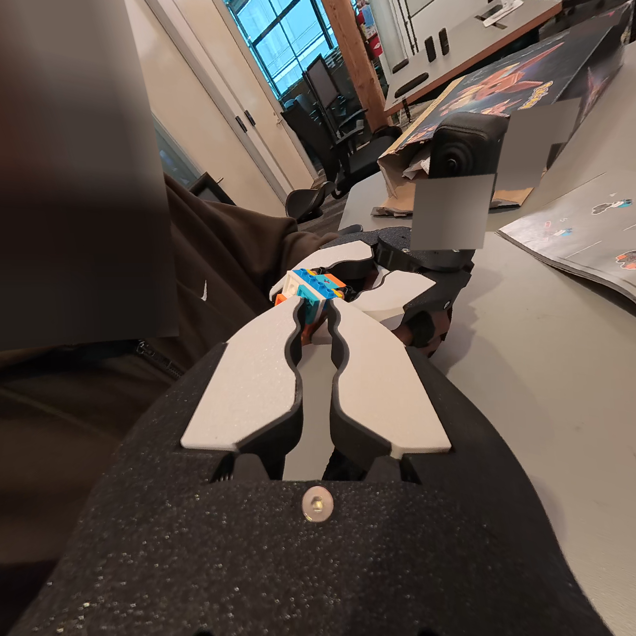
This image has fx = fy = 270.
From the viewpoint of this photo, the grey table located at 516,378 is 221 millimeters away.
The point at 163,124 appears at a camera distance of 2063 millimeters.
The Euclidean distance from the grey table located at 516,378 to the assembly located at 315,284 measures 192 millimeters.
